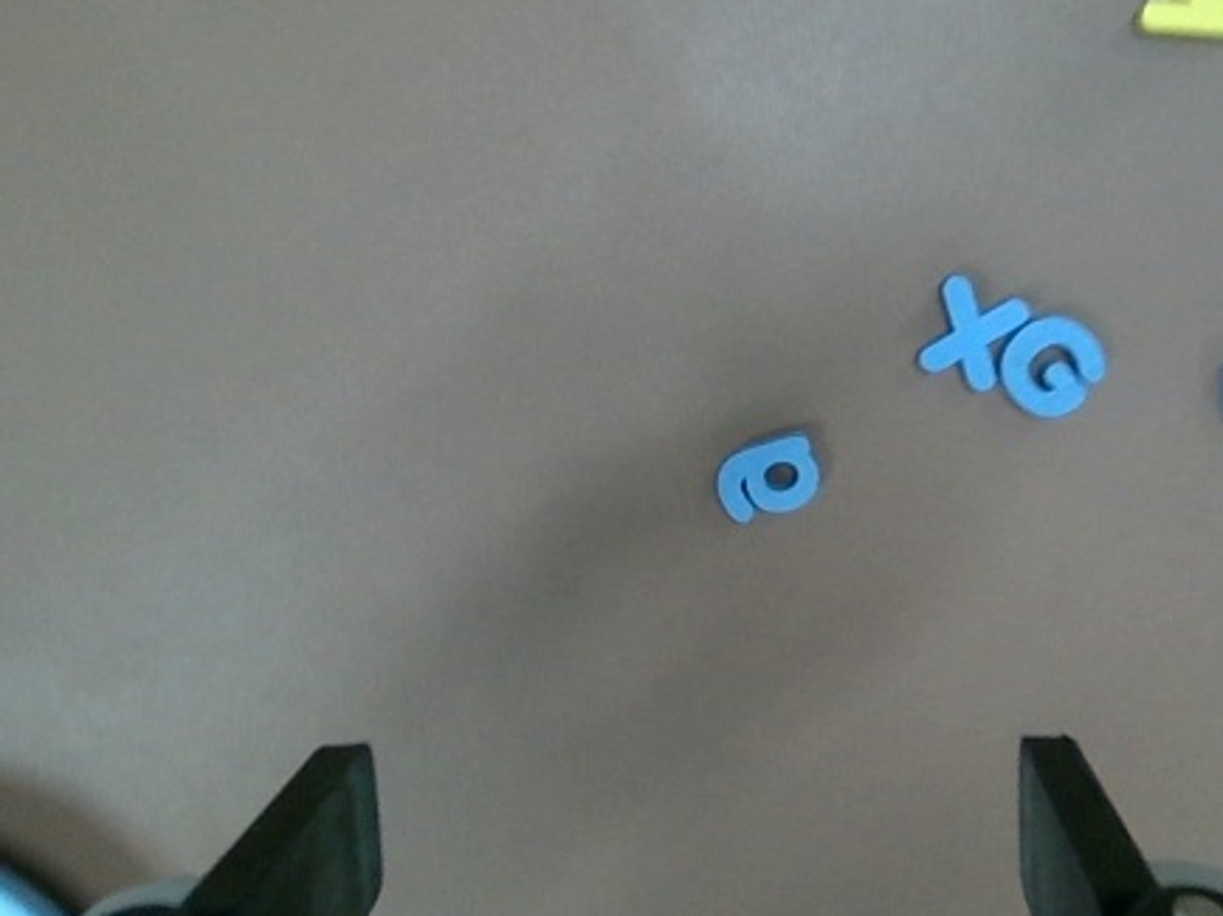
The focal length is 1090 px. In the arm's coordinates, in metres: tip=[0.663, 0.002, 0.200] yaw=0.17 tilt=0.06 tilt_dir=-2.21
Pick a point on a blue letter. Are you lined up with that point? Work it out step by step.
Blue letter: at (745, 489)
Going straight down, the gripper lands at: (757, 453)
Error right in the picture ≈ -0.004 m
Error up in the picture ≈ -0.012 m
Picture right, in the arm's axes = (cos(yaw), sin(yaw)) = (cos(0.17), sin(0.17)) = (0.986, 0.169)
Picture up, in the arm's axes = (-sin(yaw), cos(yaw)) = (-0.169, 0.986)
Move = error right · picture right + error up · picture up = -0.004 · (0.986, 0.169) + (-0.012) · (-0.169, 0.986) = (-0.002, -0.013) m
Target = tip + move = (0.663, 0.002) + (-0.002, -0.013) = (0.661, -0.011) m
Distance to move = √((-0.002)² + (-0.013)²) = 0.013 m
Lined up (within 0.02 m)? 0.013 < 0.02, so yes
